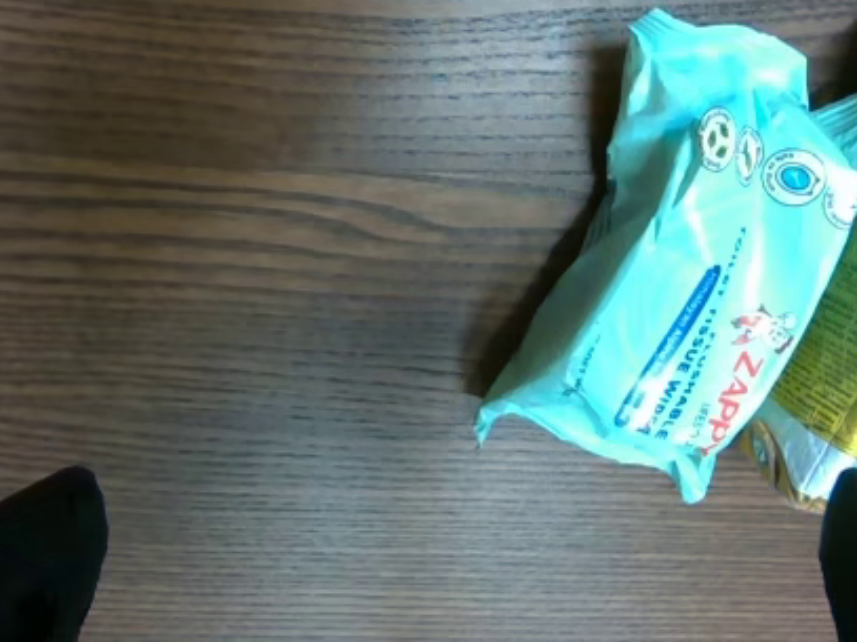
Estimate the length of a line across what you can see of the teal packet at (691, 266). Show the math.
Actual size ≈ 11.6 cm
Endpoints: (615, 460), (780, 43)
Apparent size = √((780 − 615)² + (460 − 43)²) = 448 px
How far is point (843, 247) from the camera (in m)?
0.168
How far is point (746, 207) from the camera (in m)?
0.162
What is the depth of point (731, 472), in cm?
22.5
